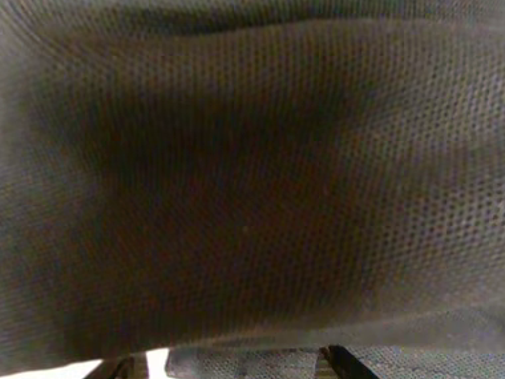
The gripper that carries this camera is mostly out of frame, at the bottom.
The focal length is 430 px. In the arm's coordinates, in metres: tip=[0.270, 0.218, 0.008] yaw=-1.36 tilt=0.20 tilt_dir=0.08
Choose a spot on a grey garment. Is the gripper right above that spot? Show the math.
Grey garment: at (243, 158)
Going straight down, the gripper lands at: (228, 339)
Offset right in the picture: about 0.002 m
Offset up in the picture: about 0.048 m
Picture right, in the arm's axes = (cos(yaw), sin(yaw)) = (cos(-1.36), sin(-1.36)) = (0.209, -0.978)
Picture up, in the arm's axes = (-sin(yaw), cos(yaw)) = (0.978, 0.209)
Move = offset right * picture right + offset up * picture up = 0.002 * (0.209, -0.978) + 0.048 * (0.978, 0.209) = (0.047, 0.008) m
New position = tip + move = (0.270, 0.218) + (0.047, 0.008) = (0.317, 0.226) m
Length of the move = sqrt(0.047^2 + 0.008^2) = 0.048 m
Lined up (within 0.02 m)? 0.048 >= 0.02, so no
